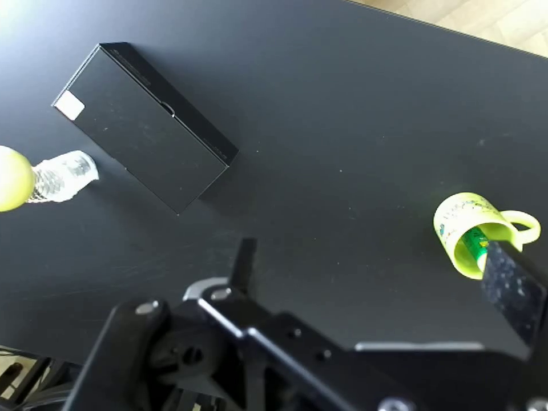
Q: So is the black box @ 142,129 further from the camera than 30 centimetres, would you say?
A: yes
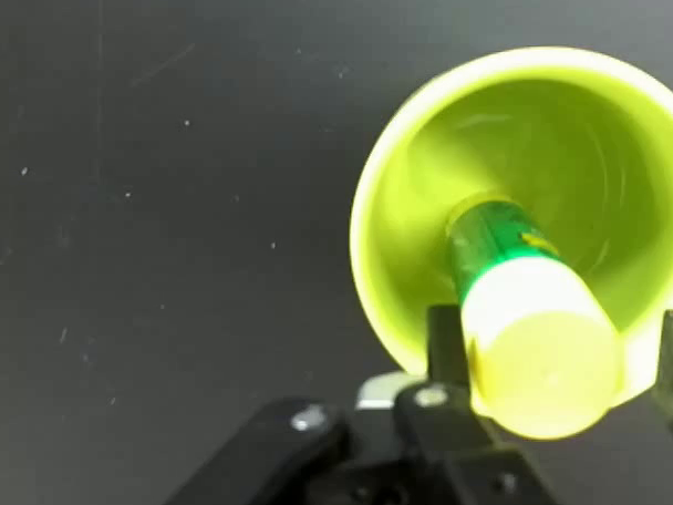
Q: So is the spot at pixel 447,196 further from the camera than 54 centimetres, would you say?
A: no
